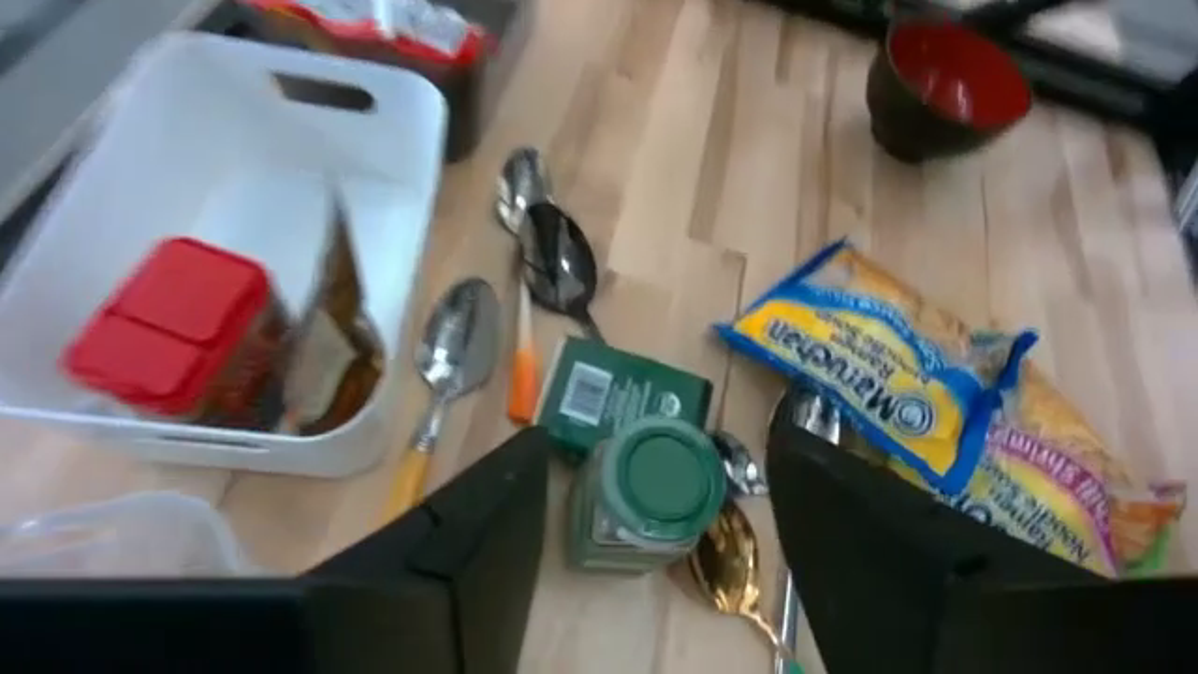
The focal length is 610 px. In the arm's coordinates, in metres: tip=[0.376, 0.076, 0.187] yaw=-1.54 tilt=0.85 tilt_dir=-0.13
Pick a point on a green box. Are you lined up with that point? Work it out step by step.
Green box: at (598, 392)
Going straight down, the gripper lands at: (550, 582)
Offset right in the picture ≈ 0.017 m
Offset up in the picture ≈ 0.085 m
Picture right, in the arm's axes = (cos(yaw), sin(yaw)) = (cos(-1.54), sin(-1.54)) = (0.031, -1.000)
Picture up, in the arm's axes = (-sin(yaw), cos(yaw)) = (1.000, 0.031)
Move = offset right × picture right + offset up × picture up = 0.017 × (0.031, -1.000) + 0.085 × (1.000, 0.031) = (0.086, -0.014) m
New position = tip + move = (0.376, 0.076) + (0.086, -0.014) = (0.462, 0.062) m
Distance to move = √(0.086² + (-0.014)²) = 0.087 m
Lined up (within 0.02 m)? 0.087 ≥ 0.02, so no
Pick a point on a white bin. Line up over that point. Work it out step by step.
White bin: at (375, 113)
Going straight down, the gripper lands at: (550, 582)
Offset right in the picture ≈ -0.111 m
Offset up in the picture ≈ 0.229 m
Picture right, in the arm's axes = (cos(yaw), sin(yaw)) = (cos(-1.54), sin(-1.54)) = (0.031, -1.000)
Picture up, in the arm's axes = (-sin(yaw), cos(yaw)) = (1.000, 0.031)
Move = offset right × picture right + offset up × picture up = -0.111 × (0.031, -1.000) + 0.229 × (1.000, 0.031) = (0.226, 0.118) m
New position = tip + move = (0.376, 0.076) + (0.226, 0.118) = (0.602, 0.194) m
Distance to move = √(0.226² + 0.118²) = 0.255 m
Lined up to begin with (within 0.02 m)? 0.255 ≥ 0.02, so no
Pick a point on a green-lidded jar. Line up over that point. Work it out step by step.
Green-lidded jar: at (644, 491)
Going straight down, the gripper lands at: (550, 582)
Offset right in the picture ≈ 0.021 m
Offset up in the picture ≈ 0.017 m
Picture right, in the arm's axes = (cos(yaw), sin(yaw)) = (cos(-1.54), sin(-1.54)) = (0.031, -1.000)
Picture up, in the arm's axes = (-sin(yaw), cos(yaw)) = (1.000, 0.031)
Move = offset right × picture right + offset up × picture up = 0.021 × (0.031, -1.000) + 0.017 × (1.000, 0.031) = (0.018, -0.020) m
New position = tip + move = (0.376, 0.076) + (0.018, -0.020) = (0.394, 0.056) m
Distance to move = √(0.018² + (-0.020)²) = 0.027 m
Lined up to begin with (within 0.02 m)? 0.027 ≥ 0.02, so no
